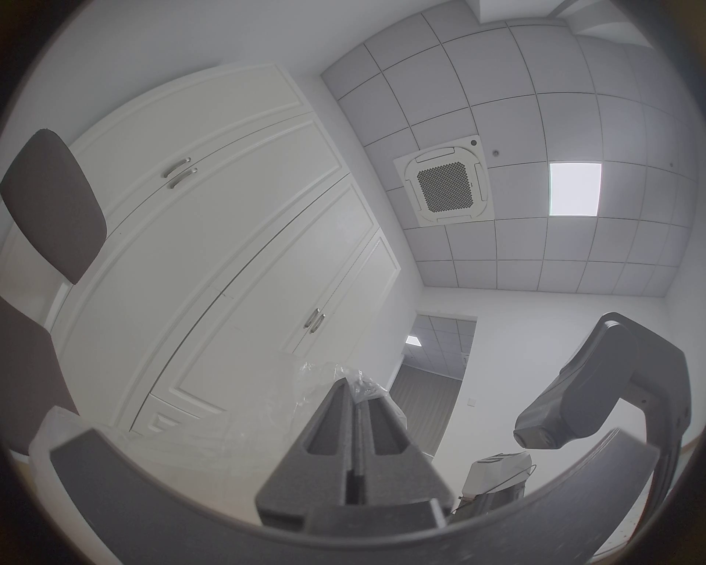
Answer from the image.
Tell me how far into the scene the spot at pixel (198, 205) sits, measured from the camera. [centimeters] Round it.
49cm
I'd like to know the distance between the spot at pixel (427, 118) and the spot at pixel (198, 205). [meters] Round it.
1.88m
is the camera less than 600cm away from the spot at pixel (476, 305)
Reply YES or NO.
YES
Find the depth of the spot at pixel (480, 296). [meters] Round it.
2.52m
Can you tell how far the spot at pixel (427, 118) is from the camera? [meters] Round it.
1.31m
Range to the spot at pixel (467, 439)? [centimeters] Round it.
146cm
